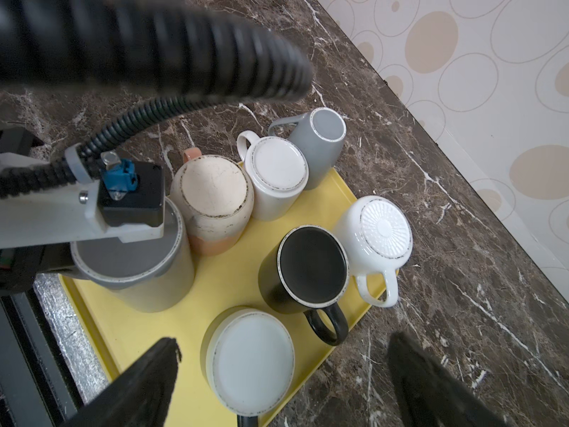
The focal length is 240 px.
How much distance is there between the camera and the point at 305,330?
31.0 centimetres

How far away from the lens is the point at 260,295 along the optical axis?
12.21 inches

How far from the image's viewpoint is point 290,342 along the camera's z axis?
204mm

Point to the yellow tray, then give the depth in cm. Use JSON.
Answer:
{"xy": [227, 273], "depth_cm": 30.8}

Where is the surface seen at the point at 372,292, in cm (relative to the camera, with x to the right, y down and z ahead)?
(13.0, 10.9, 35.7)

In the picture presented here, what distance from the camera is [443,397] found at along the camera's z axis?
6.4 cm

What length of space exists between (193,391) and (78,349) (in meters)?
0.12

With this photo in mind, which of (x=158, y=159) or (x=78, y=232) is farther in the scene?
(x=158, y=159)

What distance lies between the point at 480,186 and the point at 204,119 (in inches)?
24.15

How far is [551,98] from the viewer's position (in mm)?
417

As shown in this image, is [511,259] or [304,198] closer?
[304,198]

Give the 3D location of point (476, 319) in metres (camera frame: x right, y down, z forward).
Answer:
(0.323, 0.166, 0.405)

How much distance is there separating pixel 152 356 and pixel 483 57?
659 millimetres

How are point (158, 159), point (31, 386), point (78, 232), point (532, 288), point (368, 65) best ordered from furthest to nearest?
point (368, 65)
point (532, 288)
point (158, 159)
point (31, 386)
point (78, 232)

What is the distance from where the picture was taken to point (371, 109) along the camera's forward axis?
0.52m

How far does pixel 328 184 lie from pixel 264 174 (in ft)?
0.52

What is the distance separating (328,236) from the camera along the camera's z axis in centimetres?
26.0

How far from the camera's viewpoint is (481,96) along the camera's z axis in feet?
1.60
